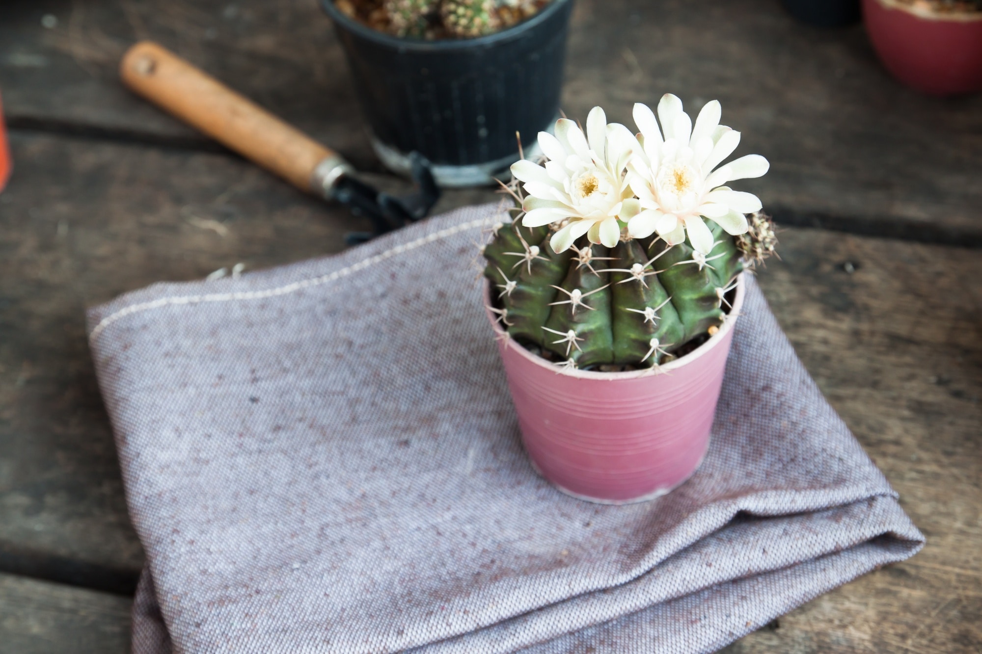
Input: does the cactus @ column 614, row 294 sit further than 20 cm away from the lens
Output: yes
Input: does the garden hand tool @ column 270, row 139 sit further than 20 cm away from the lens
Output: yes
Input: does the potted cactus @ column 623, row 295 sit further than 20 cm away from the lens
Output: yes
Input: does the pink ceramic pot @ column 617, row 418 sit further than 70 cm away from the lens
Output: no
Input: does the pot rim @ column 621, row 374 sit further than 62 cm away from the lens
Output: no
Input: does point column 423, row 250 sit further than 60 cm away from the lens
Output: no
